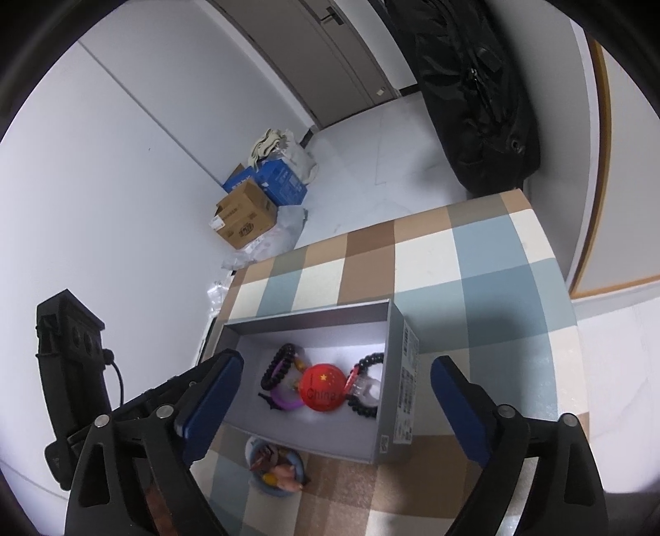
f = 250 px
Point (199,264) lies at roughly 107.4 cm from the camera.
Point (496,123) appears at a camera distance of 24.8 cm.
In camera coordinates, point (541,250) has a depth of 16.2 cm.
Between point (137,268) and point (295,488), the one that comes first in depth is point (295,488).
